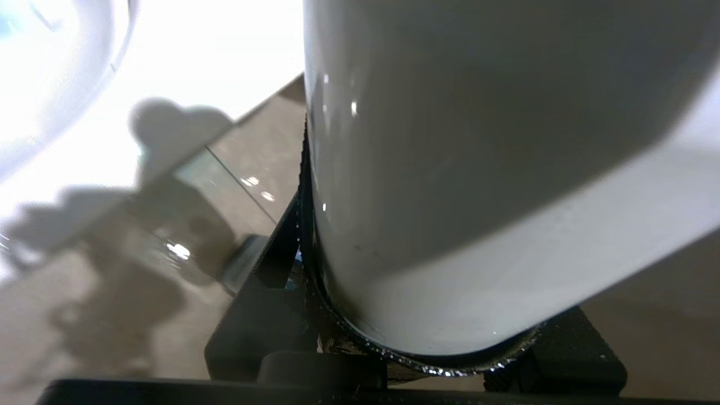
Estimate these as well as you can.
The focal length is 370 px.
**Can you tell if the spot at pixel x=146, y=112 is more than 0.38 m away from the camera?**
No.

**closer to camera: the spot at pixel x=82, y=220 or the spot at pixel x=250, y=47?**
spot at pixel x=82, y=220

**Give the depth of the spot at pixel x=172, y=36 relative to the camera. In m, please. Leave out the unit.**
0.217

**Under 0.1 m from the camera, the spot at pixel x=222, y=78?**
No.

